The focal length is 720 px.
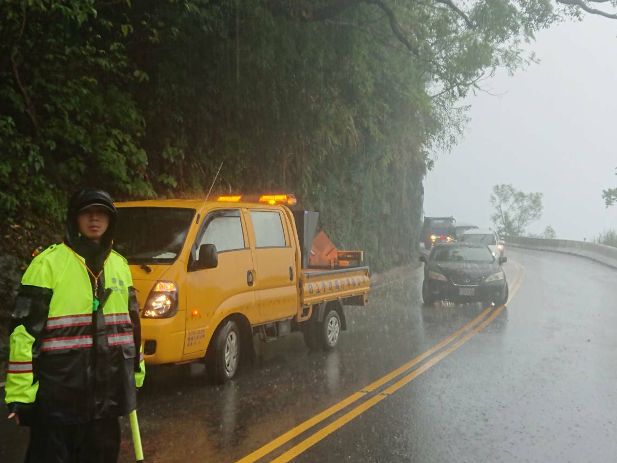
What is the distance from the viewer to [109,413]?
3.77m

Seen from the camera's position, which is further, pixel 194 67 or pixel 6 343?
pixel 194 67

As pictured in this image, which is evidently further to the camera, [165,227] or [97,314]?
[165,227]

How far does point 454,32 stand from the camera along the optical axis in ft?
65.1

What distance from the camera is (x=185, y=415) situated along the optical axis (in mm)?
6915

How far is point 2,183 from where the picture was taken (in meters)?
11.0

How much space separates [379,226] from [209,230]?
2100cm

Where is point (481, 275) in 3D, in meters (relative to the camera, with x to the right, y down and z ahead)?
(4.07, 1.04, 16.83)

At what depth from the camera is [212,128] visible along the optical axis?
50.7ft

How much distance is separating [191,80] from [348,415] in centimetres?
911

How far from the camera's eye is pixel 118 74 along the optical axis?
1366cm

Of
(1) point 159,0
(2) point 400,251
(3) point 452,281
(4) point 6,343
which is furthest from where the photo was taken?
(2) point 400,251

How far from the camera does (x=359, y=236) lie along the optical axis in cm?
2616

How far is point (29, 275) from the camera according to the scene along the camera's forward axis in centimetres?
359

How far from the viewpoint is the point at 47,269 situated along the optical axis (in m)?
3.62

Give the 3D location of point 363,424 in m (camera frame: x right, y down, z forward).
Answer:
(0.51, 1.79, 6.64)

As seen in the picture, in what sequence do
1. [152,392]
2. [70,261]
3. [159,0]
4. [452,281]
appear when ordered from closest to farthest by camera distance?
[70,261], [152,392], [159,0], [452,281]

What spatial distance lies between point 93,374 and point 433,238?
3324 centimetres

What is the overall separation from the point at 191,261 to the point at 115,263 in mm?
3910

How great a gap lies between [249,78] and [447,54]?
730 cm

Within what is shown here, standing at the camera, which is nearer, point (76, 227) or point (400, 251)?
point (76, 227)

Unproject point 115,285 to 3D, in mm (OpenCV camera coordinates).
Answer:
(-1027, 289, 3882)

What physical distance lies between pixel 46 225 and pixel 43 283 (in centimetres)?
852
